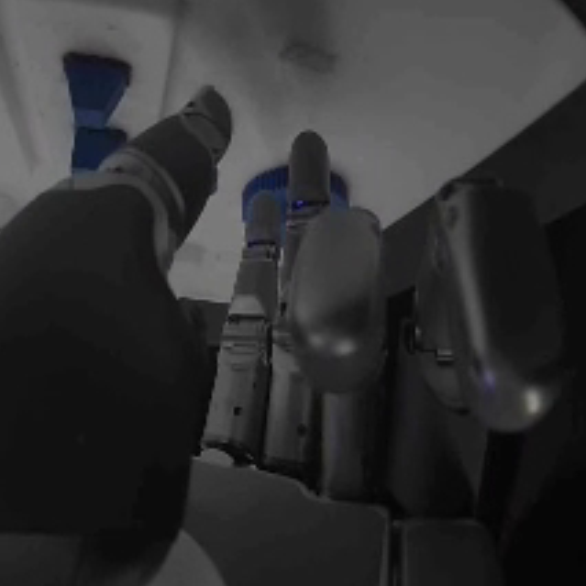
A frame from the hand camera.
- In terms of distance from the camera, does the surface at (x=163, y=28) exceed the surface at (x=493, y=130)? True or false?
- false
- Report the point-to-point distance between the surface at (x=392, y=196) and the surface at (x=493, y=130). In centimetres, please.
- 6.9cm
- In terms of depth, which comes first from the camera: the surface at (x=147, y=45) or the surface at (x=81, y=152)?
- the surface at (x=147, y=45)
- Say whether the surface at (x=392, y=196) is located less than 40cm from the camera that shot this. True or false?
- true
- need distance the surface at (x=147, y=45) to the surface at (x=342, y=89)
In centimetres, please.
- 7.8cm
